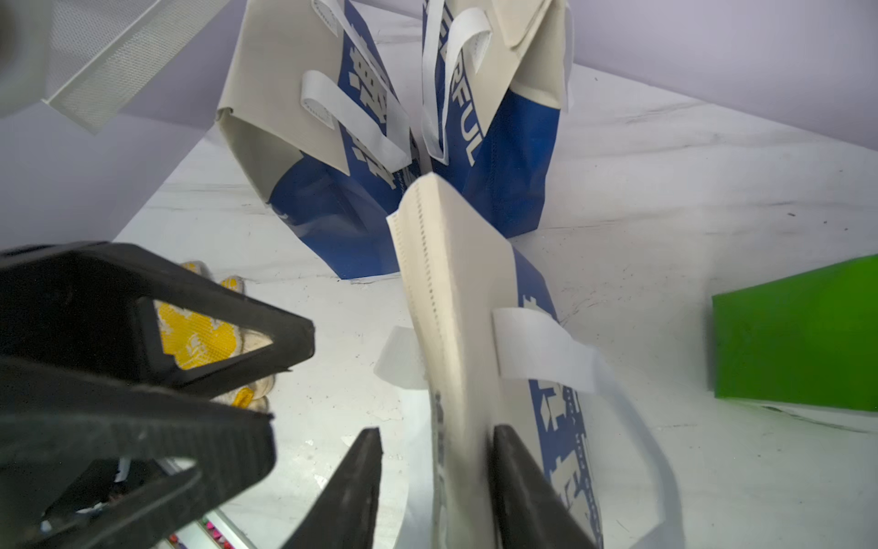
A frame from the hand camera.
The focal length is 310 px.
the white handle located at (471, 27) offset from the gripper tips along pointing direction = 17.7 centimeters
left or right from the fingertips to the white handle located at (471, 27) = right
